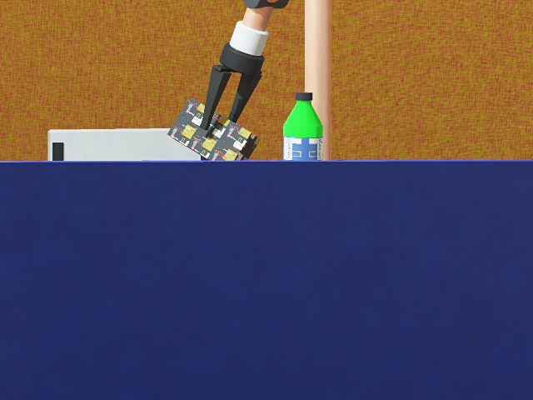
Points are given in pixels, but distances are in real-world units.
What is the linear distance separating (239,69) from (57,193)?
1.25m

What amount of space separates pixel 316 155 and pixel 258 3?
0.44m

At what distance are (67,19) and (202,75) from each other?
592 millimetres

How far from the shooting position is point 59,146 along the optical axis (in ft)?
16.64

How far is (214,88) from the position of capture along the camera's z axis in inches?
156.32

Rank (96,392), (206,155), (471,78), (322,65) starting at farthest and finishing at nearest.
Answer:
(471,78) → (206,155) → (322,65) → (96,392)

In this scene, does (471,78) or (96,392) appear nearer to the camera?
(96,392)

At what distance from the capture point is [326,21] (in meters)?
3.73

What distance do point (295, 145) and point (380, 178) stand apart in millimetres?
776

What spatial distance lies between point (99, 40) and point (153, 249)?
4995mm

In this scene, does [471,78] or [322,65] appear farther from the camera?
[471,78]

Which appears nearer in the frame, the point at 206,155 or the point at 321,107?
the point at 321,107

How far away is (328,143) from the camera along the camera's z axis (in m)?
3.75

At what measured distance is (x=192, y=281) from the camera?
2.81 meters

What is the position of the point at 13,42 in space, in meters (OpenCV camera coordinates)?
(-0.949, -0.589, 7.872)

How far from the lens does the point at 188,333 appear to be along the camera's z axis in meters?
2.81

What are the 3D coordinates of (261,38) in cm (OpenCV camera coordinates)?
(-0.9, -30.5, 396.3)

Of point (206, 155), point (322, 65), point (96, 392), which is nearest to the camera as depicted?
point (96, 392)

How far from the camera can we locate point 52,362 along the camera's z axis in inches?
109.48

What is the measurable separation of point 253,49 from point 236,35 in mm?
43

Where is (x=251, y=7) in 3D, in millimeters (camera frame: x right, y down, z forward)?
(-29, -361, 3947)

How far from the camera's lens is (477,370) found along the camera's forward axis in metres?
2.90

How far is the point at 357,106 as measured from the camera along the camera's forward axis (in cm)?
732.9
